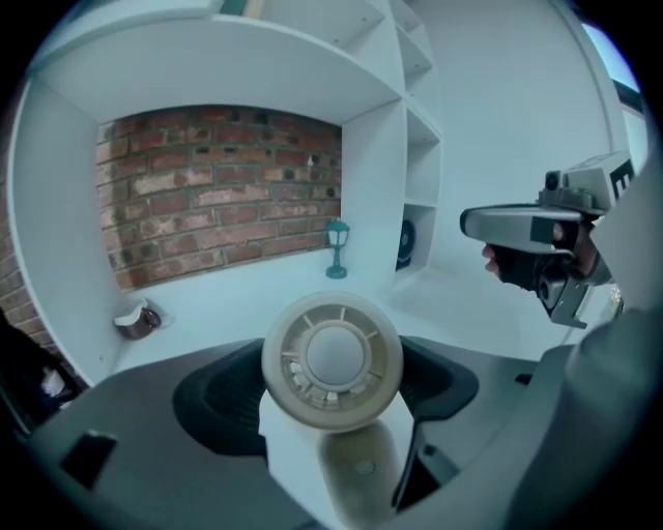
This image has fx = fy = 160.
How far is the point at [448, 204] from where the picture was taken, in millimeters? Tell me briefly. The point at [448, 204] is at a depth of 504 millimeters.
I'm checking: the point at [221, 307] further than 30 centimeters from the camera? Yep
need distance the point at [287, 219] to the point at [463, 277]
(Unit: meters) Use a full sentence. The direct distance between the point at [287, 219] and the point at [463, 277] works out to 0.720 meters.
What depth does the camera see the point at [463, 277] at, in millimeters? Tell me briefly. The point at [463, 277] is at a depth of 520 millimeters.
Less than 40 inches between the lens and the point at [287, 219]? Yep
